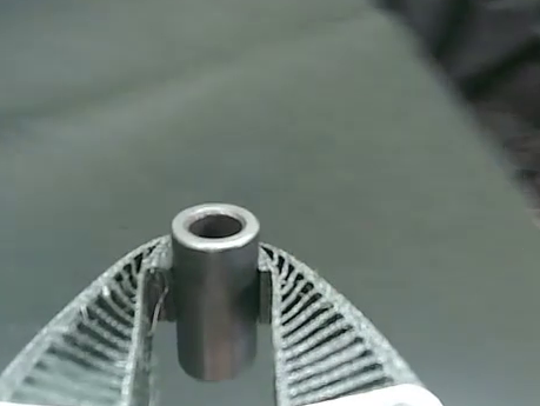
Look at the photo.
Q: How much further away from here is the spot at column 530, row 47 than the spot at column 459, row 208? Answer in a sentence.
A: The spot at column 530, row 47 is farther by 39.7 cm.
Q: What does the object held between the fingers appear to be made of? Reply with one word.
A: Metal
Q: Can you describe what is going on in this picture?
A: A gripper with two ribbed, curved fingers is holding a shiny, hollow metal cylinder upright. Behind it is a plain grey-green surface, with a blurry dark area in the upper right corner.
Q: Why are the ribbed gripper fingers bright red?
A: They aren't red; the ribbed fingers are grey.
